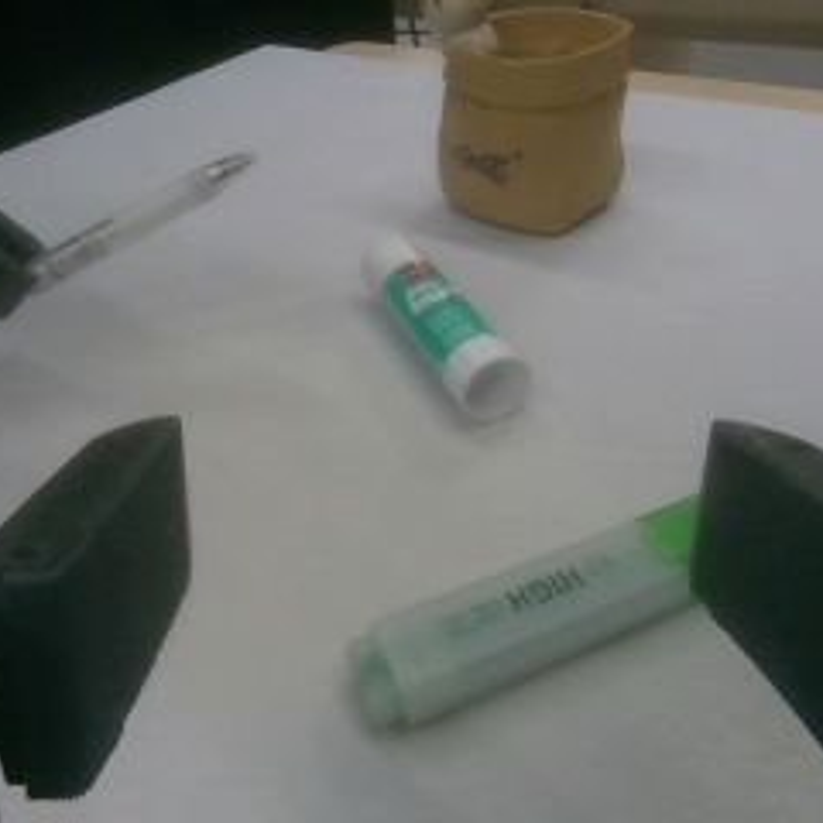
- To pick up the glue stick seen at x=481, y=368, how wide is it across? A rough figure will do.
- 2 cm.
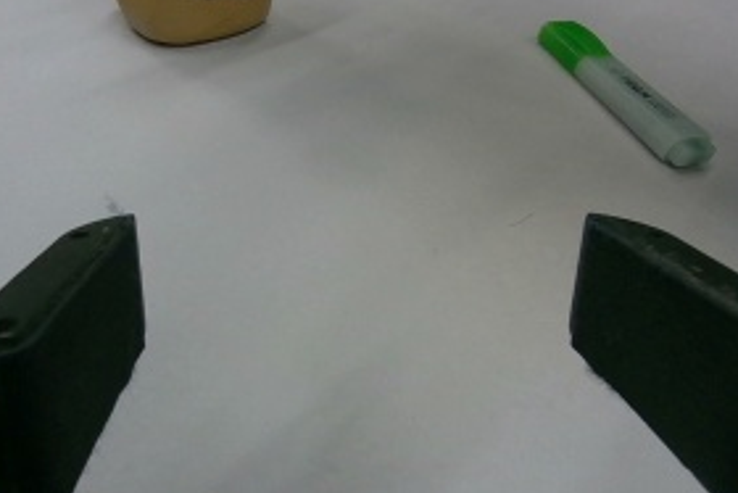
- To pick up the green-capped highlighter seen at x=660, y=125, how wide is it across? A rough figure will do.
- 2 cm.
